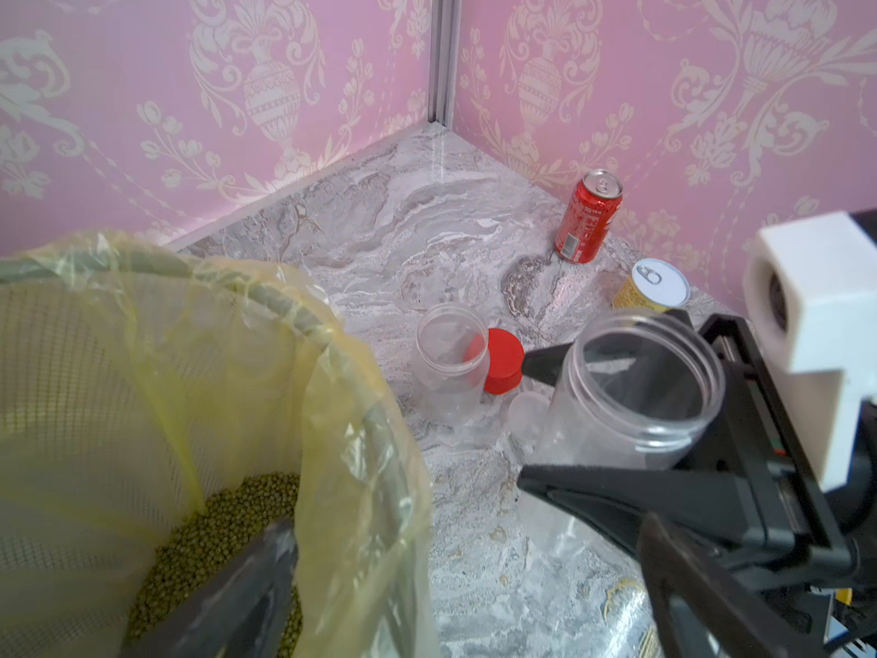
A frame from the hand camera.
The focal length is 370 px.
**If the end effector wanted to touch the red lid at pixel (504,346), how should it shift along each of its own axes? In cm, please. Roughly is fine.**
The hand-frame displacement from the fingertips to the red lid at pixel (504,346) is 4 cm right, 13 cm down and 31 cm forward.

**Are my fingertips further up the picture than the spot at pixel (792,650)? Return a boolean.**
True.

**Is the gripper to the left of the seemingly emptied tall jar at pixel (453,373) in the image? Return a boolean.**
false

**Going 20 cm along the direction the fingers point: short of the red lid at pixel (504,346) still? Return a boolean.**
true

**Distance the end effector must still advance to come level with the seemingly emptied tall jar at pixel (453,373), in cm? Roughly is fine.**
Around 19 cm to go.

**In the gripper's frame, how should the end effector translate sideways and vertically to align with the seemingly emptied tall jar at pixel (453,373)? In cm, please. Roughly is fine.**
It's 1 cm left and 8 cm down in the gripper's frame.

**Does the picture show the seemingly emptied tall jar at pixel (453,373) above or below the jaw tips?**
The seemingly emptied tall jar at pixel (453,373) appears above the jaw tips in the picture.

